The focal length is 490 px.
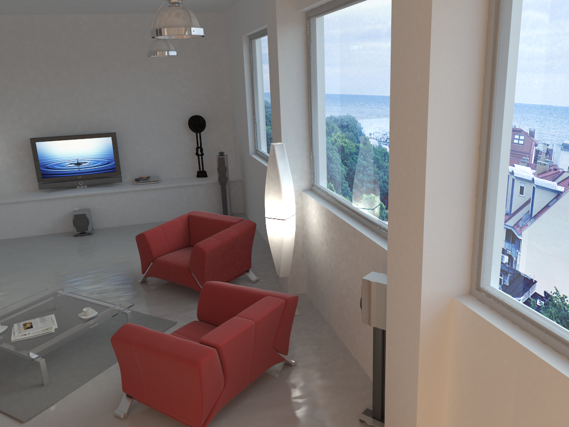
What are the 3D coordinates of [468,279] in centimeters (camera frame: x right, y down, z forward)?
(102, 37, 272)

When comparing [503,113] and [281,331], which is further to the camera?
[281,331]

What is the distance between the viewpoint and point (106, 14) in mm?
8217

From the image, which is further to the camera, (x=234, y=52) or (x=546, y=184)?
(x=234, y=52)

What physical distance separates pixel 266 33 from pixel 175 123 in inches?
122

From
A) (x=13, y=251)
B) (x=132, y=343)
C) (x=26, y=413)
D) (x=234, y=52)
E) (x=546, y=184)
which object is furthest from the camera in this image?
(x=234, y=52)

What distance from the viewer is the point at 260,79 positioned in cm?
719

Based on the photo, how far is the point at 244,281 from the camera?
6045 mm

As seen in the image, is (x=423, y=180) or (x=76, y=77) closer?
(x=423, y=180)

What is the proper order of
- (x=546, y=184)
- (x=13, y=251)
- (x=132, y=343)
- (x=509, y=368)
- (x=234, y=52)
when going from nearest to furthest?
(x=546, y=184) → (x=509, y=368) → (x=132, y=343) → (x=13, y=251) → (x=234, y=52)

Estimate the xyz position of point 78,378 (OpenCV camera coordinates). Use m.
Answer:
(-1.75, 1.40, 4.18)

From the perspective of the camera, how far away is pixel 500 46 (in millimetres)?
2332

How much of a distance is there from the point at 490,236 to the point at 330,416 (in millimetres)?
1872

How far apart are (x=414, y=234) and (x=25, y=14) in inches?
308

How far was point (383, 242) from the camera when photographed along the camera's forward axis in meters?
3.63

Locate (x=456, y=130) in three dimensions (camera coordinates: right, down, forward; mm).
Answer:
(860, -415, 2464)

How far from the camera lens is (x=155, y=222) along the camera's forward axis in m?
8.70

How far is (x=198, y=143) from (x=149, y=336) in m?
6.12

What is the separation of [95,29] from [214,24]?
199 centimetres

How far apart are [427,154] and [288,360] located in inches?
95.3

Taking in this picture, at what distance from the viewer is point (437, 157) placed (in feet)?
8.11

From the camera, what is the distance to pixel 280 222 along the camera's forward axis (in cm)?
484

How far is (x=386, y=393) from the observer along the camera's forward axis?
10.7ft
